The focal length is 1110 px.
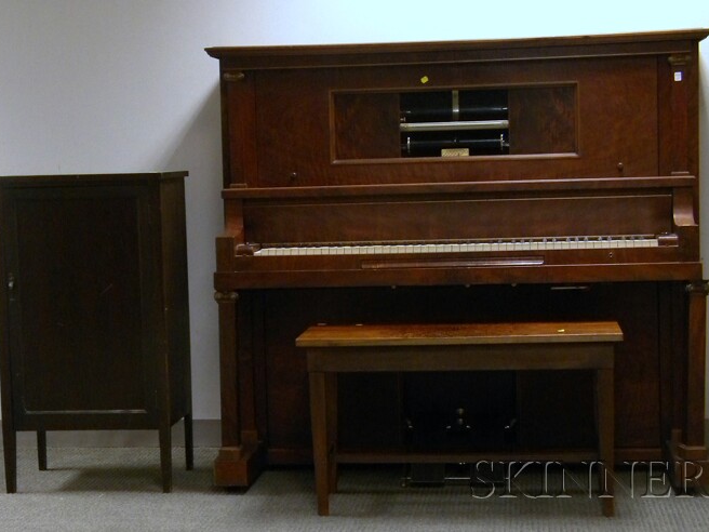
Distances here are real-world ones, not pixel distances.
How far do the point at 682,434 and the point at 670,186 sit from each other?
2.84 feet

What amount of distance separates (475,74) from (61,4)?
1738 mm

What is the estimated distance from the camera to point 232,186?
12.8 ft

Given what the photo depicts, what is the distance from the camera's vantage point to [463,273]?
3.63 meters

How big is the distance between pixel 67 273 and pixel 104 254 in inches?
6.0

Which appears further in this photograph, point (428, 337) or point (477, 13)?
point (477, 13)

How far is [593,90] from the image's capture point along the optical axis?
3841 mm

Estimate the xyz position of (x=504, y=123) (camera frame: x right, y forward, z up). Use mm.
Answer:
(527, 3907, 500)

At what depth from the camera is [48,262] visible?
3936 millimetres

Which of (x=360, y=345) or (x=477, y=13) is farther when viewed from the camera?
(x=477, y=13)

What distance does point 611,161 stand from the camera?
3847 mm

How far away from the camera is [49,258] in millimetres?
3934

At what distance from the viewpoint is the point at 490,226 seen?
3.80m

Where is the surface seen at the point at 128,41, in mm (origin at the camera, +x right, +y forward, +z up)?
(-902, 4421, 893)

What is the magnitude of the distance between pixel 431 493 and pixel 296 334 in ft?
2.52

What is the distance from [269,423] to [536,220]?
4.09 feet

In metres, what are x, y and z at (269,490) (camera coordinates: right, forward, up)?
(-0.30, 3.90, -0.79)

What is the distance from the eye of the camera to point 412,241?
3803 mm

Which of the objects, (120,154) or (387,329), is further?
(120,154)

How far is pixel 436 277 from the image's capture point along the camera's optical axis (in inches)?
143

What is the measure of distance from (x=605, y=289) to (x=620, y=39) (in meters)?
0.87
